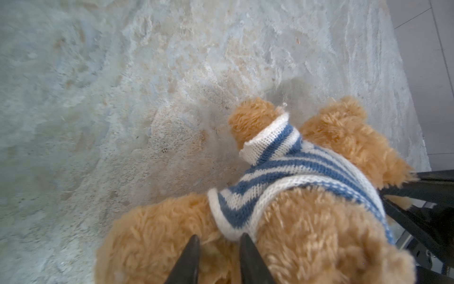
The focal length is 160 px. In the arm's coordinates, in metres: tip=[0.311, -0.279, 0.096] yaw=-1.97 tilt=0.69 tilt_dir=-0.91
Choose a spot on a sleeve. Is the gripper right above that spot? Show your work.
Sleeve: pixel (268, 140)
Spot straight below the gripper: (212, 237)
Error right in the image ≈ 0.043 m
Error up in the image ≈ 0.062 m
Image right, in the arm's axes = (cos(yaw), sin(yaw)) = (cos(-1.97), sin(-1.97)) = (-0.389, -0.921)
Image up, in the arm's axes = (-sin(yaw), cos(yaw)) = (0.921, -0.389)
Move = error right × image right + error up × image up = 0.043 × (-0.389, -0.921) + 0.062 × (0.921, -0.389) = (0.040, -0.064) m
New position = tip + move = (0.311, -0.279) + (0.040, -0.064) = (0.351, -0.343) m
Length of the move = √(0.040² + (-0.064)²) = 0.075 m
Lined up (within 0.02 m)? 0.075 ≥ 0.02, so no
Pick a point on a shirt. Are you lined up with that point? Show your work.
Shirt: pixel (294, 167)
Spot straight below the gripper: (212, 237)
Error right in the image ≈ 0.041 m
Error up in the image ≈ 0.041 m
Image right, in the arm's axes = (cos(yaw), sin(yaw)) = (cos(-1.97), sin(-1.97)) = (-0.389, -0.921)
Image up, in the arm's axes = (-sin(yaw), cos(yaw)) = (0.921, -0.389)
Move = error right × image right + error up × image up = 0.041 × (-0.389, -0.921) + 0.041 × (0.921, -0.389) = (0.022, -0.054) m
New position = tip + move = (0.311, -0.279) + (0.022, -0.054) = (0.333, -0.333) m
Length of the move = √(0.022² + (-0.054)²) = 0.058 m
Lined up (within 0.02 m)? 0.058 ≥ 0.02, so no
